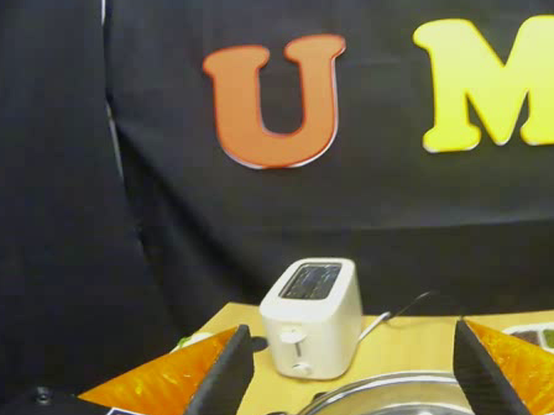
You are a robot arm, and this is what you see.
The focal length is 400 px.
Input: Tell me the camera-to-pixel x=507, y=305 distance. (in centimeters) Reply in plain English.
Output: 71.0 cm from the camera.
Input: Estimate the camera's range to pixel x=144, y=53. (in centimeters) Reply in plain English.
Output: Its depth is about 83.9 cm.
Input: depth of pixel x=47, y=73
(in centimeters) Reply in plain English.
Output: The camera is 71.9 cm from pixel x=47, y=73.
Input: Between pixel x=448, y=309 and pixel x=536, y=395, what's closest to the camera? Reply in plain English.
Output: Pixel x=536, y=395 is nearer the lens.
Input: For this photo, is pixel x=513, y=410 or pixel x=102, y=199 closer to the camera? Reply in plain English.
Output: pixel x=513, y=410
